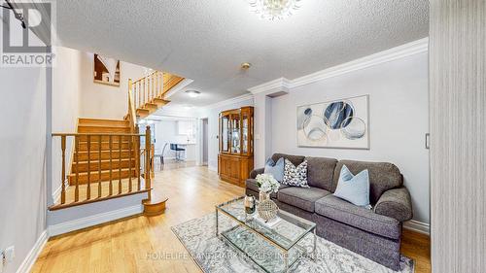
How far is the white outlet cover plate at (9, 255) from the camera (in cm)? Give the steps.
Opposite edges: (8, 246), (8, 262)
Real span ~ 11.6 cm
Apparent span = 262 - 246 = 16 px
Focal length ~ 180 px
Depth = focal length * real span / apparent span = 180 * 11.6 / 16 = 130.5 cm
